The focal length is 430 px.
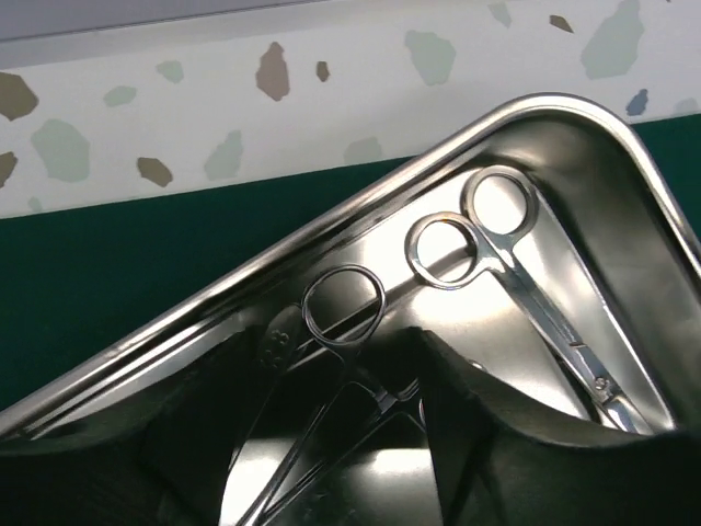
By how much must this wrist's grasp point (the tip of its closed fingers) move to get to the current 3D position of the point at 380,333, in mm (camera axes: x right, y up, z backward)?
(17, 0, -10)

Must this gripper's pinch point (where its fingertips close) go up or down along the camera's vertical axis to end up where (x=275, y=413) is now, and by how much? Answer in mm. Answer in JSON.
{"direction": "down", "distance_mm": 30}

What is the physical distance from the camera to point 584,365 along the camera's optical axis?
16.2 cm

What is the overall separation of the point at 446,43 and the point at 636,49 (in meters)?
0.074

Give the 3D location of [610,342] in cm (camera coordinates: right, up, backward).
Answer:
(9.7, -2.9, -16.3)

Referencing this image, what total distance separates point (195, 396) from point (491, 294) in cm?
11.1

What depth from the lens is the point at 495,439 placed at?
6.7cm

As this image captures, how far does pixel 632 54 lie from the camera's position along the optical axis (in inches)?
6.36

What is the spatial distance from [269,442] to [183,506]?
0.251 ft

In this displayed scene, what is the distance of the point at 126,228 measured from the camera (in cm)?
15.0

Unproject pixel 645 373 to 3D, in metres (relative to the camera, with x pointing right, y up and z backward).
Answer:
(0.111, -0.041, -0.162)

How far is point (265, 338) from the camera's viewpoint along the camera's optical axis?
15.5cm

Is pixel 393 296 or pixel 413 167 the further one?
pixel 393 296

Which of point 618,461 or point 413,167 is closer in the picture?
point 618,461

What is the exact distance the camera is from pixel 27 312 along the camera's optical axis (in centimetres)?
14.9

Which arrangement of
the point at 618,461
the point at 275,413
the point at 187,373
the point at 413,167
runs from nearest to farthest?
the point at 618,461, the point at 187,373, the point at 413,167, the point at 275,413

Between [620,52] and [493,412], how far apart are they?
15.7 cm

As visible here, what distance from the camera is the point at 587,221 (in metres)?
0.154

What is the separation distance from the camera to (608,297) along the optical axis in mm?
162

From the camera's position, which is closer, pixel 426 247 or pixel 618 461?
pixel 618 461

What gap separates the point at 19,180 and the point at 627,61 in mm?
228

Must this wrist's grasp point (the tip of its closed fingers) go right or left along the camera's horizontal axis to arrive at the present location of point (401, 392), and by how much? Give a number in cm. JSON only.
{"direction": "right", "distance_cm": 2.4}

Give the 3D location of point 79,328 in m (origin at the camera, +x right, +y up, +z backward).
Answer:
(-0.099, -0.022, -0.150)

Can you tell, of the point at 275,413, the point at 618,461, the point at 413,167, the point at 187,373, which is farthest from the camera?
the point at 275,413

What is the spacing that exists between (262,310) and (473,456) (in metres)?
0.097

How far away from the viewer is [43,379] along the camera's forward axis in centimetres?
14.9

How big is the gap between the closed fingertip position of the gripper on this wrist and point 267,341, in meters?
0.026
